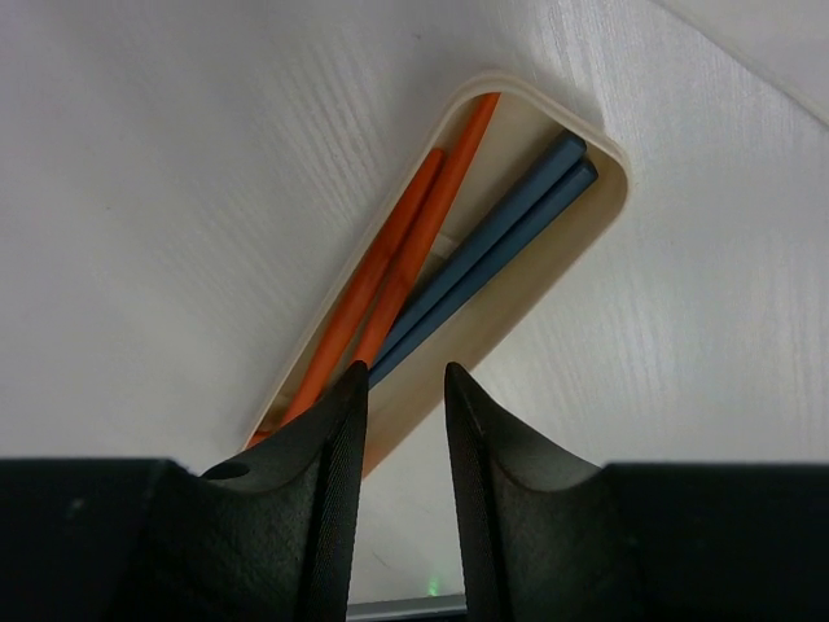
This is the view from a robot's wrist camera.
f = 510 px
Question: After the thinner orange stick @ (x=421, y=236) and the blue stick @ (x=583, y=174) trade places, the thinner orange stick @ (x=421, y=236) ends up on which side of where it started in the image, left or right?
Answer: Right

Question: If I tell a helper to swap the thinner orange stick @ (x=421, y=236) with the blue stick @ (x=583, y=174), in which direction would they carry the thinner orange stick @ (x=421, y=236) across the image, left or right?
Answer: Right

